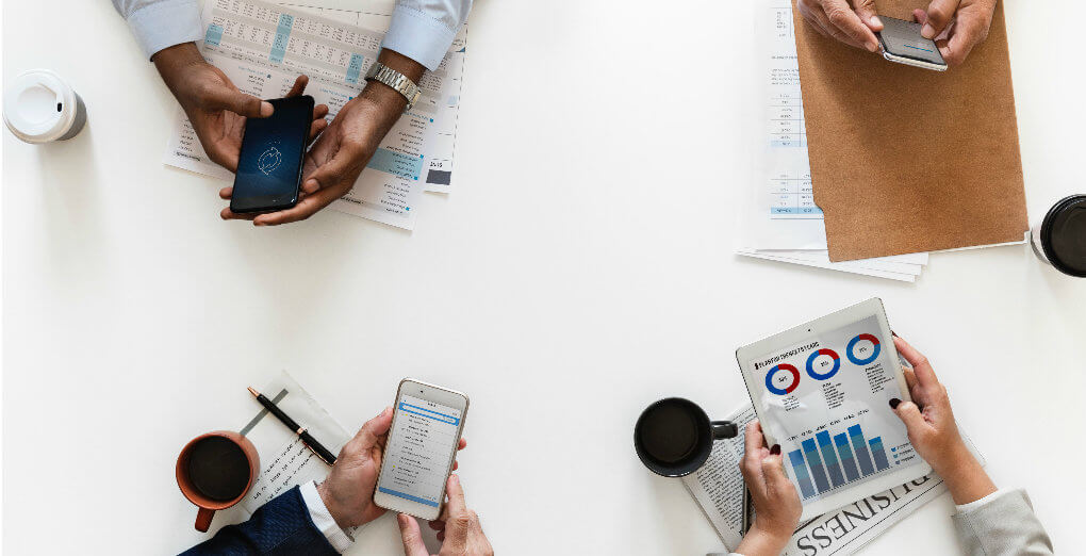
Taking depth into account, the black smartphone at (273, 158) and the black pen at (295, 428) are 31.0 centimeters apart.
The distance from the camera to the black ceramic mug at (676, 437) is 93.8 centimeters.
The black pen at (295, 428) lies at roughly 96.6 centimeters from the camera.
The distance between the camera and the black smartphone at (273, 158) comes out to 93.8 centimeters.
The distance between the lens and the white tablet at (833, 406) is 93.3 centimeters.
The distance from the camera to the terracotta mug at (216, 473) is 93.8 centimeters.
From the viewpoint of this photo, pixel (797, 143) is 97.5 centimeters away.
